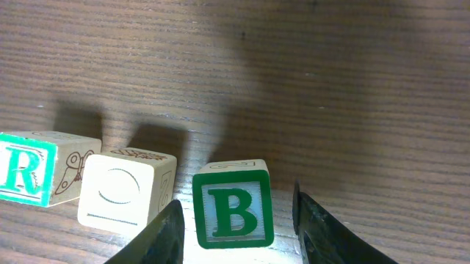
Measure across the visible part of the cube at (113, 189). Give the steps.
Real size ~ 3.9 cm
Endpoints: (82, 184), (171, 198)
Size in the image = sqrt((171 - 82)**2 + (198 - 184)**2) = 90 px
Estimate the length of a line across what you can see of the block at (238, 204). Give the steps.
Real size ~ 2.9 cm
Endpoints: (194, 207), (271, 202)
Size in the image = sqrt((271 - 194)**2 + (207 - 202)**2) = 77 px
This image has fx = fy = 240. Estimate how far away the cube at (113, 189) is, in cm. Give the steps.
Distance from the camera = focal length * real size / size in the image = 240 * 3.9 / 90 = 10.4 cm
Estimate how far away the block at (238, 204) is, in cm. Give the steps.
Distance from the camera = focal length * real size / size in the image = 240 * 2.9 / 77 = 9.0 cm
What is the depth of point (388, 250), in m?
0.115
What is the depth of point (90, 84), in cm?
12.7
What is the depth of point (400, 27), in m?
0.114
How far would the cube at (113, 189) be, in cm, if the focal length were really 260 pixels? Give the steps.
Distance from the camera = focal length * real size / size in the image = 260 * 3.9 / 90 = 11.3 cm
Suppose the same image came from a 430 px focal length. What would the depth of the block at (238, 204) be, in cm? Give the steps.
Distance from the camera = focal length * real size / size in the image = 430 * 2.9 / 77 = 16.2 cm
